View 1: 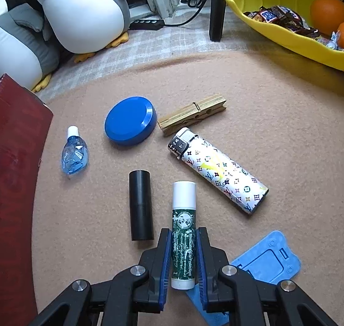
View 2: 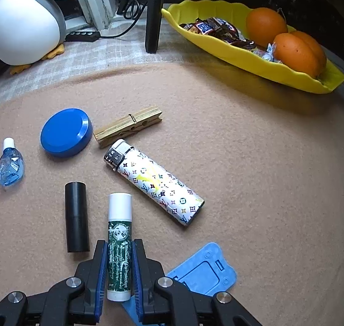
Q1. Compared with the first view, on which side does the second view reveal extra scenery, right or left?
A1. right

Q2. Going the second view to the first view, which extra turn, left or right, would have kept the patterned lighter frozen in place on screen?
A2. right

